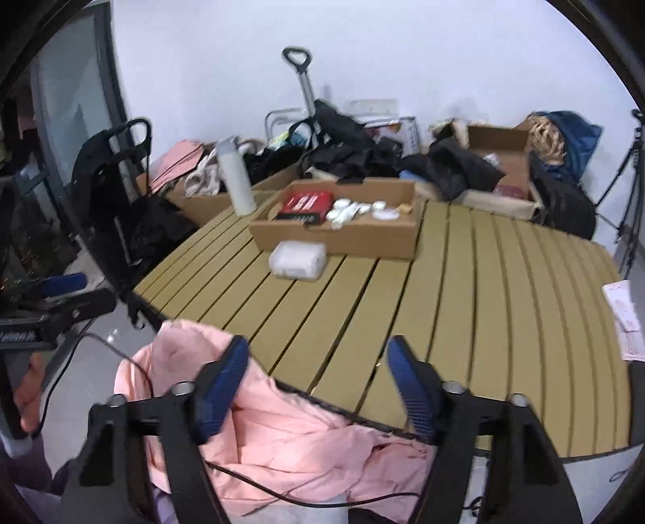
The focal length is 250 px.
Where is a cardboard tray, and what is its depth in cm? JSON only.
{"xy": [339, 240], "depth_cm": 42.2}
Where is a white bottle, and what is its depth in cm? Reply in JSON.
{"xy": [238, 181], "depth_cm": 60.5}
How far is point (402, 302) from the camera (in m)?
0.347
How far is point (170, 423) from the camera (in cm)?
5.6
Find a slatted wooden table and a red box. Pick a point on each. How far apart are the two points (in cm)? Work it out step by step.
Slatted wooden table: at (484, 282), depth ≈ 34.0 cm
Red box: at (306, 206), depth ≈ 55.8 cm
Difference in the image plane ≈ 34.3 cm
Depth difference = 55.8 - 34.0 = 21.8 cm
Distance = √(difference in the image plane² + depth difference²) = √(34.3² + 21.8²) = 40.6 cm
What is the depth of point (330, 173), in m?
0.796
